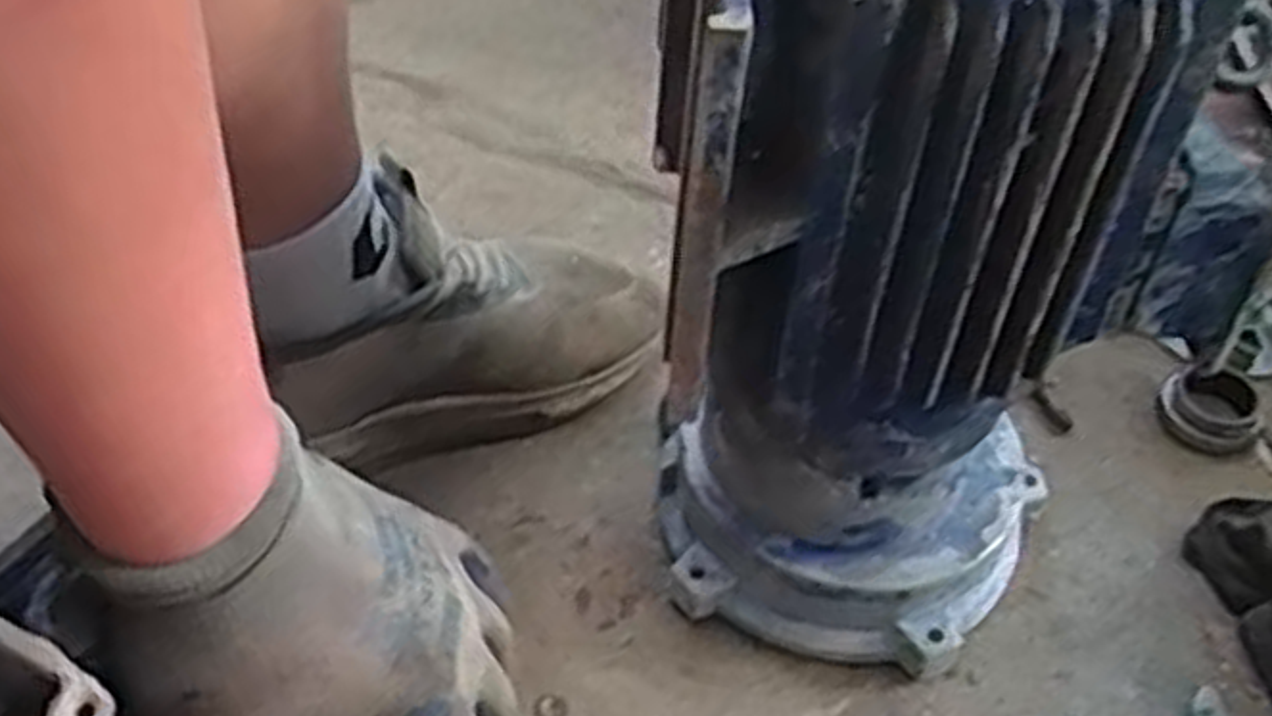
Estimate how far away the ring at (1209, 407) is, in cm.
75.3
